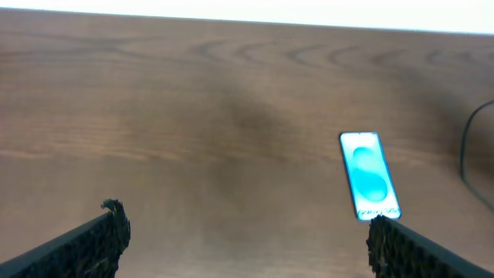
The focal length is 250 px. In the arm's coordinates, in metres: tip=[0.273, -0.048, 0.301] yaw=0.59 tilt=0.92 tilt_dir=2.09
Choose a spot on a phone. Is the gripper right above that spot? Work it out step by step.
Phone: pixel (367, 171)
Going straight down, the gripper lands at: (229, 255)
Offset right in the picture ≈ 0.237 m
Offset up in the picture ≈ 0.137 m
Picture right, in the arm's axes = (cos(yaw), sin(yaw)) = (cos(0.59), sin(0.59)) = (0.831, 0.556)
Picture up, in the arm's axes = (-sin(yaw), cos(yaw)) = (-0.556, 0.831)
Move = offset right · picture right + offset up · picture up = 0.237 · (0.831, 0.556) + 0.137 · (-0.556, 0.831) = (0.121, 0.246) m
Target = tip + move = (0.273, -0.048) + (0.121, 0.246) = (0.394, 0.198) m
Distance to move = √(0.121² + 0.246²) = 0.274 m
Lined up (within 0.02 m)? 0.274 ≥ 0.02, so no
